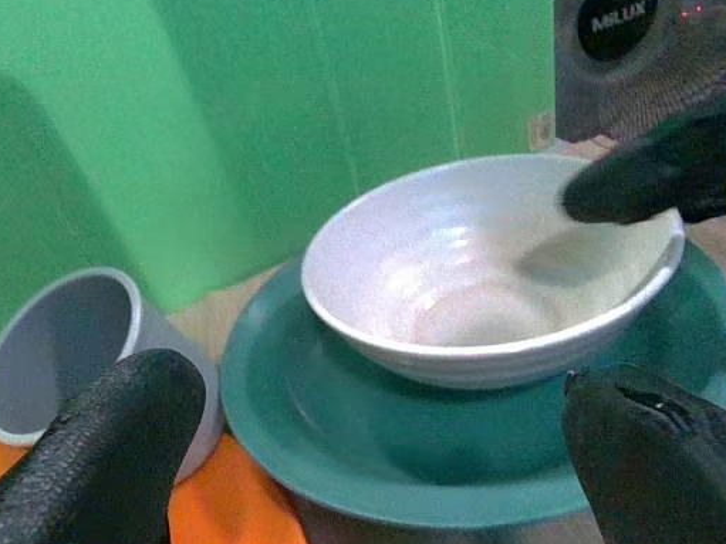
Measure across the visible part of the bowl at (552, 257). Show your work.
Actual span: about 14.1 cm
Edges: (314, 311), (682, 229)
Span in the image = sqrt((682 - 314)^2 + (311 - 229)^2) = 377 px
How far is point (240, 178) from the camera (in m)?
0.374
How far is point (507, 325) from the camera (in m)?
0.276
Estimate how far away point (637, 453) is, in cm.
7.8
